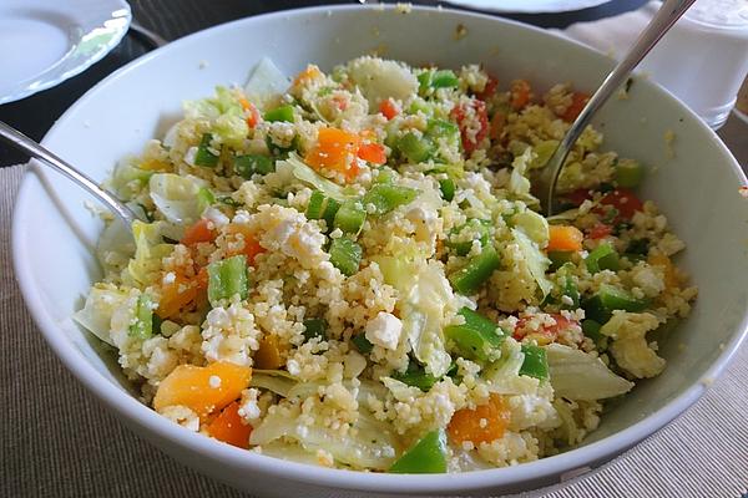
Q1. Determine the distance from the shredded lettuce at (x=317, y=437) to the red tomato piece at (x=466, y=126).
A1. 18.2 cm

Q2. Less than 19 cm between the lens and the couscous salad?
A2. No

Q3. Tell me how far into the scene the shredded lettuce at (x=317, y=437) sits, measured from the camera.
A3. 34.8 cm

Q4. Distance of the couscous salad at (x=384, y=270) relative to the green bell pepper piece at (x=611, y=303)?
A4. 8.7 cm

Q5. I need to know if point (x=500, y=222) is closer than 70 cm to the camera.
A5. Yes

